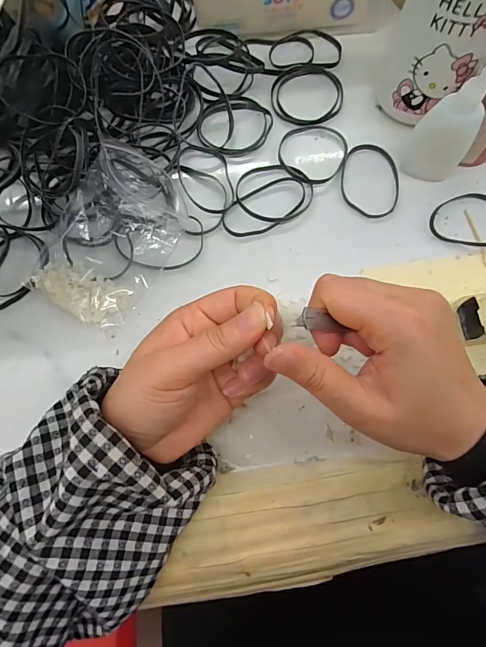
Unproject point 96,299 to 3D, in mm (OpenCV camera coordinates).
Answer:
(-113, -19, 290)

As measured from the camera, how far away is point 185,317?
0.22 m

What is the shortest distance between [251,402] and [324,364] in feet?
0.35

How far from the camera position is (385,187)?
1.034ft

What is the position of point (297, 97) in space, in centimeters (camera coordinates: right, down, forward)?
(4.9, -20.5, 33.9)

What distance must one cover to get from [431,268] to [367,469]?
0.533ft

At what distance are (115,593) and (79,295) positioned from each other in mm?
198

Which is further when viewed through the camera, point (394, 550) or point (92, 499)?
point (394, 550)

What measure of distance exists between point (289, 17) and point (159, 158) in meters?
0.18

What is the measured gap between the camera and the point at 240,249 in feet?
1.00

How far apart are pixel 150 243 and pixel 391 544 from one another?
0.897 ft

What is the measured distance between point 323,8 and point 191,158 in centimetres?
18.5

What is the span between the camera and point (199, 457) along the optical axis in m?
0.23

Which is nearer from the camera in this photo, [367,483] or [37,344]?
[367,483]

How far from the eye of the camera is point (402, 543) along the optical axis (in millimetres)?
247

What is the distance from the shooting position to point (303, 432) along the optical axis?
10.59 inches

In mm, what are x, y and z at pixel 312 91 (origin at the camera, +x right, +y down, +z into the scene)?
(63, -210, 340)

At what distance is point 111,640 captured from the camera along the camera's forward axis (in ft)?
1.59

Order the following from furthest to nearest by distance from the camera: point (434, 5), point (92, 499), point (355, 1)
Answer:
point (355, 1) > point (434, 5) > point (92, 499)

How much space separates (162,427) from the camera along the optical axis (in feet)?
0.64

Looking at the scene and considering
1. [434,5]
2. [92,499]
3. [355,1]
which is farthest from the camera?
[355,1]

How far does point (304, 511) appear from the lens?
247 mm
